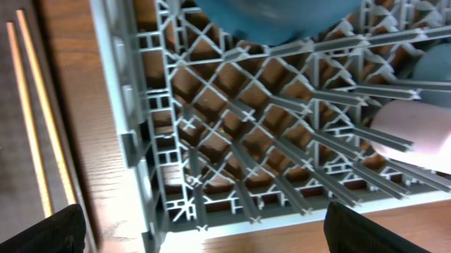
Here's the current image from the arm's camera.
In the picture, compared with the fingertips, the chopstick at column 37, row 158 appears higher.
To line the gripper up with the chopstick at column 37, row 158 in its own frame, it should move 20.6 cm left and 7.7 cm down.
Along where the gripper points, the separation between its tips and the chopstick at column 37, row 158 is 18.1 cm.
